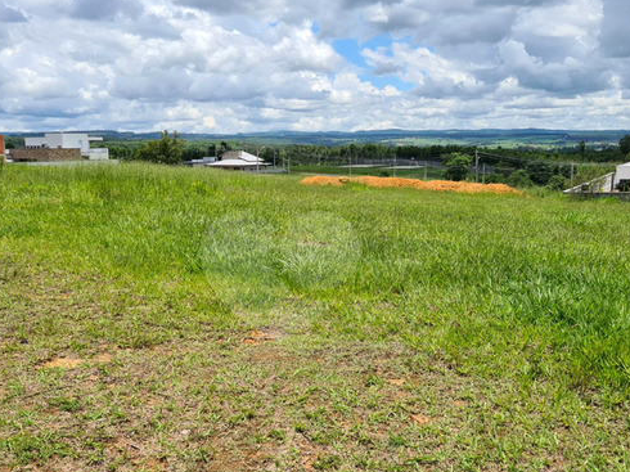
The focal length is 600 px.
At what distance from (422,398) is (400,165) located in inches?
2643

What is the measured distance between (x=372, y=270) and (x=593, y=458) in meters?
3.17

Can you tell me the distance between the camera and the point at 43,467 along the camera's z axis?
103 inches

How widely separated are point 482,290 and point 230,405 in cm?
282

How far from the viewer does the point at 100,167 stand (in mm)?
13267

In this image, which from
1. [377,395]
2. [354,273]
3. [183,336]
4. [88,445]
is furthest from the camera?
[354,273]

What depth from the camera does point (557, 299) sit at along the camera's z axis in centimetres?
468

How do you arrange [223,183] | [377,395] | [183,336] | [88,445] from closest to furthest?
[88,445]
[377,395]
[183,336]
[223,183]

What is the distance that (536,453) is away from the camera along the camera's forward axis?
281 cm

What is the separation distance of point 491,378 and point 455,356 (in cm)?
31

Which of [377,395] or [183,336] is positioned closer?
[377,395]

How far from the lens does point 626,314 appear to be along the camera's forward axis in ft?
14.2

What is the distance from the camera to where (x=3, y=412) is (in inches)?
120

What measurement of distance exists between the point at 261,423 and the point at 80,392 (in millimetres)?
1103

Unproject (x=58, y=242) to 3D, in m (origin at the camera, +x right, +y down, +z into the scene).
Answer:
(-3.07, 0.08, 7.01)

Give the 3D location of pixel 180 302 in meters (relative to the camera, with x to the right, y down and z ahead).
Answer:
(-1.12, 0.56, 4.89)

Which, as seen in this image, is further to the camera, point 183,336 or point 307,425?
point 183,336

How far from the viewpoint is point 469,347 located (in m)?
3.97

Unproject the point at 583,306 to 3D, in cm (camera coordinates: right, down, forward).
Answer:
(196, 52, 448)

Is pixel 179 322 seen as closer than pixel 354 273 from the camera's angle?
Yes

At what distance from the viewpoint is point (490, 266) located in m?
5.95

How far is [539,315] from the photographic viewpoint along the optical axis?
4.46 meters

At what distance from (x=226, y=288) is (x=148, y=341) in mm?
1299
